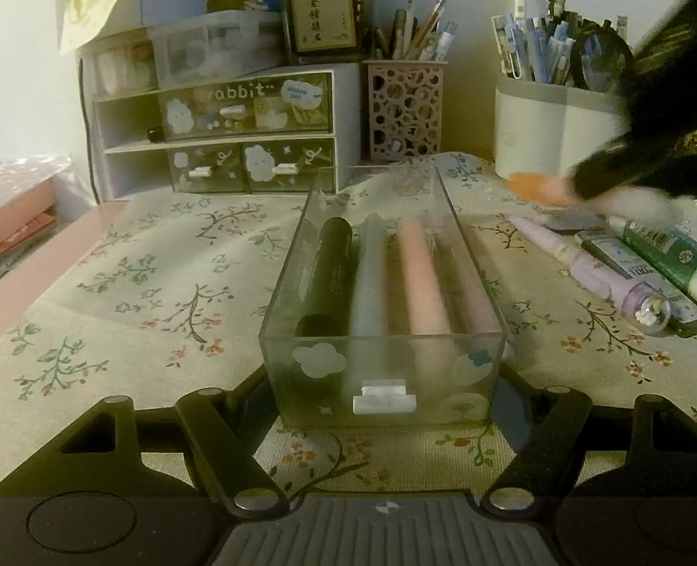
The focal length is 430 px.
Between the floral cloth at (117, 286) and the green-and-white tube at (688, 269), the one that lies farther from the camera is the floral cloth.
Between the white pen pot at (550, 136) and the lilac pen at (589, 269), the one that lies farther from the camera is the white pen pot.
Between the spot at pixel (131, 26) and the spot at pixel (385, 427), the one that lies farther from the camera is the spot at pixel (131, 26).
